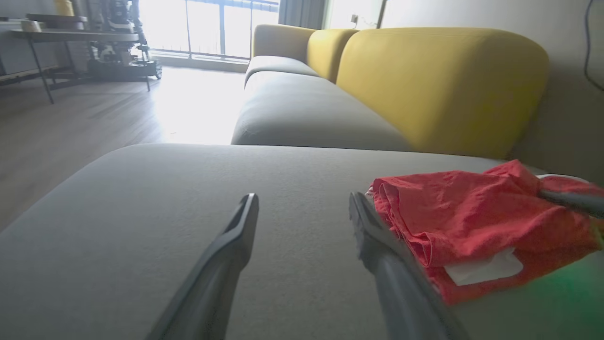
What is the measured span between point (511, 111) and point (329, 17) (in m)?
2.877

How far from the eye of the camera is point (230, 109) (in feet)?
6.356

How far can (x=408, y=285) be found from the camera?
2.51 inches

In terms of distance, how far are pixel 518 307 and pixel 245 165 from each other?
1.283 ft

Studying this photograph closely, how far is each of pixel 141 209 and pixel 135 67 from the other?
278.4 cm

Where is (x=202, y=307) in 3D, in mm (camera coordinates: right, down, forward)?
(-25, 32, 58)

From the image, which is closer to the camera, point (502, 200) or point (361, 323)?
point (361, 323)

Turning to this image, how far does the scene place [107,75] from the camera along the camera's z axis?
2245 mm

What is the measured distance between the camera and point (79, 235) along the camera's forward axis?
0.236 meters

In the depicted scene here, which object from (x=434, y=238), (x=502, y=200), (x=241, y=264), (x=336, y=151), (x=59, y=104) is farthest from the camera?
(x=59, y=104)

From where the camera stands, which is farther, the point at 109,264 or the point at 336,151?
the point at 336,151

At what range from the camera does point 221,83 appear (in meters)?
2.684

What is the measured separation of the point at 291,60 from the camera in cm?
225.2

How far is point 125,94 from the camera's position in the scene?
1.942 m

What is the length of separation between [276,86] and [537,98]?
93.7 cm

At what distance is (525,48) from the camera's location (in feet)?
1.945

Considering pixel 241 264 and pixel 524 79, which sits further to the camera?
pixel 524 79

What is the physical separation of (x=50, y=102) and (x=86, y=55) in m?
1.072

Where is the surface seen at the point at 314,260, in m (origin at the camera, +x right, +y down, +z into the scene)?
(0.013, 0.083, 0.240)

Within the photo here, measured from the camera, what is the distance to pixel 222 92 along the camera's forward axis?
7.760ft

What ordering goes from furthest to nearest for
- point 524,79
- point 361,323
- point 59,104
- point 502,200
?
point 59,104
point 524,79
point 502,200
point 361,323

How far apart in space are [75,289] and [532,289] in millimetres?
456

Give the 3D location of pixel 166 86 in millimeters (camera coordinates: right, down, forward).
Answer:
(-1391, -961, 2320)
